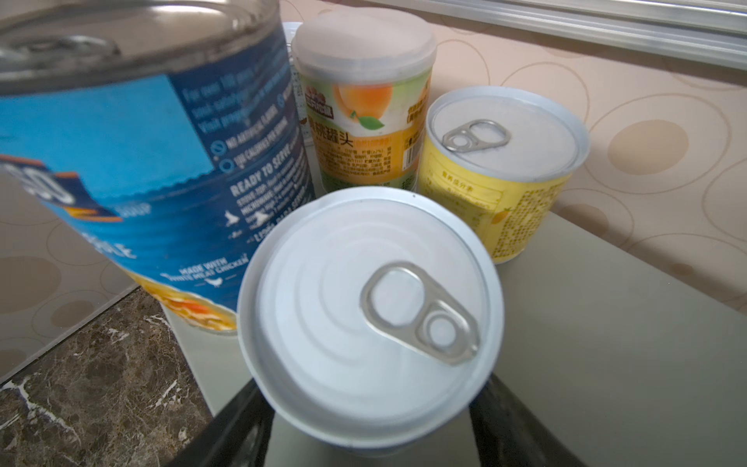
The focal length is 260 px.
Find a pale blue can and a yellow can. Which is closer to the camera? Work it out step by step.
Pale blue can: at (372, 315), depth ≈ 6.9 cm
Yellow can: at (497, 173), depth ≈ 10.6 cm
Depths: 6.9 < 10.6
Closer to the camera: pale blue can
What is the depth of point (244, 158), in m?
0.072
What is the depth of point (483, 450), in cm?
8.2
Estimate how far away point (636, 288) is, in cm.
14.1
